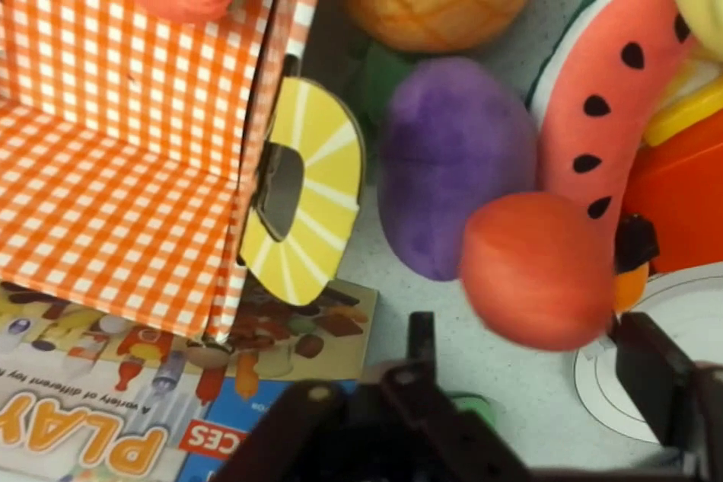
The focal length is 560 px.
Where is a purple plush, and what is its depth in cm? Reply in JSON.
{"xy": [454, 163], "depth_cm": 19.0}
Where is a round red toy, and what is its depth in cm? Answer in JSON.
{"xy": [538, 269], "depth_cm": 15.1}
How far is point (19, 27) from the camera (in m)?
0.255
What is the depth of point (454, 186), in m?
0.192
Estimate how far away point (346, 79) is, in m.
0.264
